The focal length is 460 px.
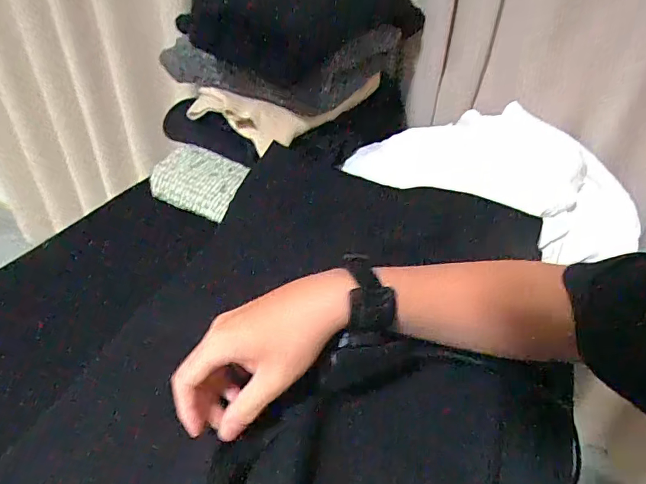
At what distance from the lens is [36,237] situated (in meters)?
1.42

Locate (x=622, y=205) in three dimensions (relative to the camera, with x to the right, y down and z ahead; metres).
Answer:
(0.424, -0.052, 0.657)

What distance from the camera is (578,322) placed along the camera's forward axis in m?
0.36

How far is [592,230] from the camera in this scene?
68.6 centimetres

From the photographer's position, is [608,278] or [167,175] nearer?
[608,278]

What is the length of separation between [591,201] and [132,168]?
927 mm

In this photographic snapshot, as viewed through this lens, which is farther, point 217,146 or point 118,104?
point 118,104

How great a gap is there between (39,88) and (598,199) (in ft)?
3.71

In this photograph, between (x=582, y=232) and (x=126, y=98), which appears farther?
(x=126, y=98)

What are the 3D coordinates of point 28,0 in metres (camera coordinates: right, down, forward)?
(-0.559, -0.459, 0.850)

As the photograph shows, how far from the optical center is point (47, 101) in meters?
1.04

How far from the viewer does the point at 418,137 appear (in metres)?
0.67

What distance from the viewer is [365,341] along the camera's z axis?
0.36 m

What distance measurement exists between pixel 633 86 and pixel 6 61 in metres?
1.19

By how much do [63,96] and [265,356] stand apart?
968 mm

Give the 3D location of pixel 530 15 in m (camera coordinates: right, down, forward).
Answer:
(0.304, -0.332, 0.671)

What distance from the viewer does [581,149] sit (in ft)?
2.15

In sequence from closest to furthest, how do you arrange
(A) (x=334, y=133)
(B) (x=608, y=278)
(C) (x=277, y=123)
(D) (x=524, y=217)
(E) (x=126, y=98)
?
(B) (x=608, y=278), (D) (x=524, y=217), (C) (x=277, y=123), (A) (x=334, y=133), (E) (x=126, y=98)

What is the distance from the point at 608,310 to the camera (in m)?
0.35

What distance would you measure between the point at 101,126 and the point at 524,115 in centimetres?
86.7

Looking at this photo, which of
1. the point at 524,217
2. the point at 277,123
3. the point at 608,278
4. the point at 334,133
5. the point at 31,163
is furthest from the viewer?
the point at 31,163

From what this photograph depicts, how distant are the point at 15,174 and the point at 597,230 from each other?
1.40 meters

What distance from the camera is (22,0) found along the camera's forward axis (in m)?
0.86
